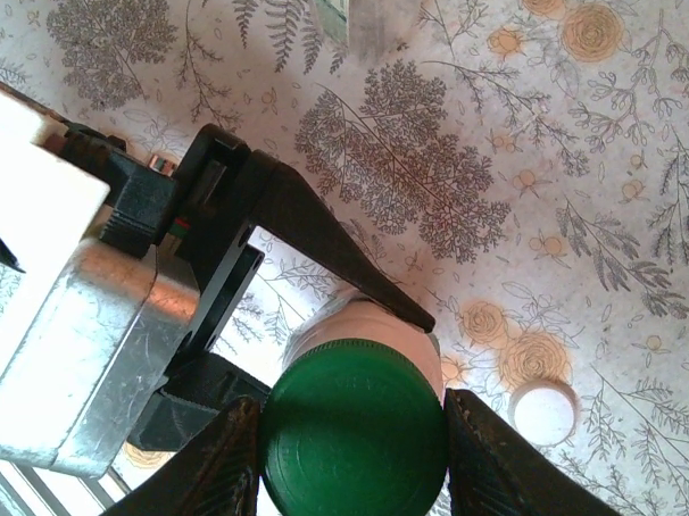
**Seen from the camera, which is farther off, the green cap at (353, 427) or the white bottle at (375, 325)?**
white bottle

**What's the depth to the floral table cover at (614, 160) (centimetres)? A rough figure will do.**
29

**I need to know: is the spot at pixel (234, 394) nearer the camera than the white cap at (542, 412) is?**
yes

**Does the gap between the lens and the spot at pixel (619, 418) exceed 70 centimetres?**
no

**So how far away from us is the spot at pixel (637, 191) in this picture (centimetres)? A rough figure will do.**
29

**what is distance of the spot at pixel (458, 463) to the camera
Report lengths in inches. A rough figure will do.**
3

